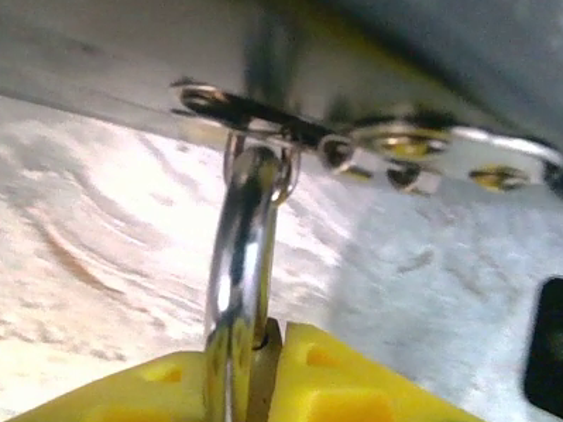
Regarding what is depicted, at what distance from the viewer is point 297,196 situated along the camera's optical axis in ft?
0.517

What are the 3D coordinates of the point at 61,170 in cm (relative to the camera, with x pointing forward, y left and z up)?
(10.0, 4.2, 0.8)

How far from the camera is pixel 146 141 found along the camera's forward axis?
4.51 inches

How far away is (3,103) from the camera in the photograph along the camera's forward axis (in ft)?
0.295

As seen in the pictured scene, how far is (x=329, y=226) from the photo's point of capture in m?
0.171

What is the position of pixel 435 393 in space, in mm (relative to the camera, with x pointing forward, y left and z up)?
(247, -63, -75)

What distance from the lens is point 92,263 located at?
10.9 cm

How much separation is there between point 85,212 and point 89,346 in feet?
0.092

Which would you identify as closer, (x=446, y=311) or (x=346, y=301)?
(x=346, y=301)

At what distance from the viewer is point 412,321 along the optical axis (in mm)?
221

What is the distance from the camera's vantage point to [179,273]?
0.128m

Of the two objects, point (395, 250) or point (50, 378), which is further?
point (395, 250)

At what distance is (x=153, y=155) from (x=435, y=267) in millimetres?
147

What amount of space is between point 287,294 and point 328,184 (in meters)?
0.035

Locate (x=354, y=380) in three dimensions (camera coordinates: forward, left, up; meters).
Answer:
(0.078, -0.010, -0.023)

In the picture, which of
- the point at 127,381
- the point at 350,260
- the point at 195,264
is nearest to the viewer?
the point at 127,381

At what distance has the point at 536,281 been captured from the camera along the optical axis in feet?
1.038

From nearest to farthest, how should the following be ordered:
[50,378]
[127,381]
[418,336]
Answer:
[127,381] < [50,378] < [418,336]

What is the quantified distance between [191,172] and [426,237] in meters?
0.124

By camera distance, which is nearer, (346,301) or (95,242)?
(95,242)

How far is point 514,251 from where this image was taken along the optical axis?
11.24 inches

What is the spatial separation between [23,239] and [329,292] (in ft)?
0.335
